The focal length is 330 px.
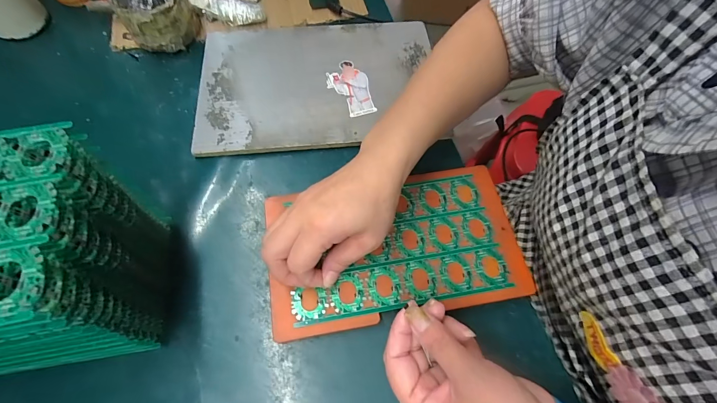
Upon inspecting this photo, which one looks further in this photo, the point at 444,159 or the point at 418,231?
the point at 444,159

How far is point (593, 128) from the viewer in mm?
222

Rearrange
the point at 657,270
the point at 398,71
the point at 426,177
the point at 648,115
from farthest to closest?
the point at 398,71 > the point at 426,177 > the point at 648,115 > the point at 657,270

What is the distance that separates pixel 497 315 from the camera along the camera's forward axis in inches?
11.85

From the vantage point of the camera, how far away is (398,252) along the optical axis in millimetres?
311

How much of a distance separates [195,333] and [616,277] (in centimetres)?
32.0

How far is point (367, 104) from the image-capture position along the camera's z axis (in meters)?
0.396

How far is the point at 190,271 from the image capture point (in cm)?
31.3

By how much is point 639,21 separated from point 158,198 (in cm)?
42.6

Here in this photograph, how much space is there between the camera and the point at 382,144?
0.277 metres

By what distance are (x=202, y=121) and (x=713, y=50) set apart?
0.419 meters

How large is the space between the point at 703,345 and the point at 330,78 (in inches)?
15.52

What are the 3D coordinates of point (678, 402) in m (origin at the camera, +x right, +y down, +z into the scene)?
(0.166, 0.104, 0.170)

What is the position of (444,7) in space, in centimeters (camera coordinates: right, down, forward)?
(38.1, -85.6, 144.0)

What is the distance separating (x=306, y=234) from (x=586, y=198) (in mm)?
196

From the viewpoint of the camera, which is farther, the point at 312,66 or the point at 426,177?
the point at 312,66

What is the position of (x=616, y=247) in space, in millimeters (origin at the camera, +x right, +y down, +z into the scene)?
(148, 27, 187)

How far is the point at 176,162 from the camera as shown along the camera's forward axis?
1.198 feet

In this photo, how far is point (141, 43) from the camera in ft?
1.389

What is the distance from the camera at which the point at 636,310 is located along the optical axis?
17.8 cm

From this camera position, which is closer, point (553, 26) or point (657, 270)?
point (657, 270)

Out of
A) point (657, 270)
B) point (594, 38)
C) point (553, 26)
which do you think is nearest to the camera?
point (657, 270)

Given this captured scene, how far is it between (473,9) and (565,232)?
241 millimetres
